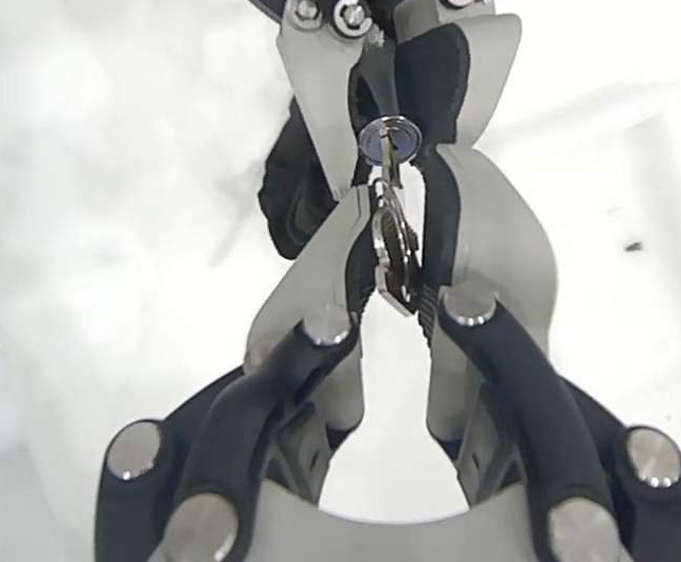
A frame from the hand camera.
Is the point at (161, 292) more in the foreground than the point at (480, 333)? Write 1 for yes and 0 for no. 0
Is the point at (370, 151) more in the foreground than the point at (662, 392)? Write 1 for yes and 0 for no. 1
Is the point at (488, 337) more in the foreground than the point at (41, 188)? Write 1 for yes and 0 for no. 1
